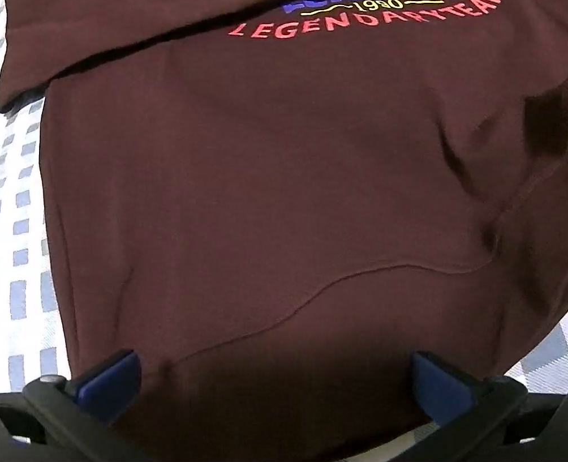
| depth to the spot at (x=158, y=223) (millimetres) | 228 |
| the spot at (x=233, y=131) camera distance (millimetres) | 245 |
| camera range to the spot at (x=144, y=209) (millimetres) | 234 |
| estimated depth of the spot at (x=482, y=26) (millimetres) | 257 |
